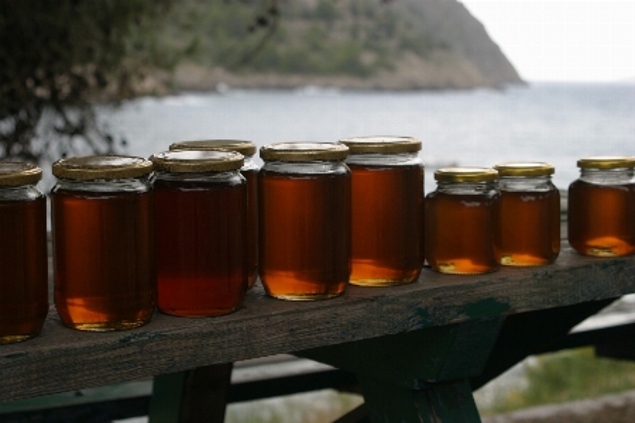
Operator: So how far away from us is the gold screw-top lid near column 102, row 167 in this picture?
Robot: 4.0 ft
Operator: Is it more than 6 ft from the camera to the jar of honey near column 103, row 241? (Y/N)
Robot: N
Operator: The spot at column 124, row 272 is how far from the camera?
Robot: 4.0 ft
Operator: Estimate depth: the spot at column 360, row 357.
Robot: 4.9 ft
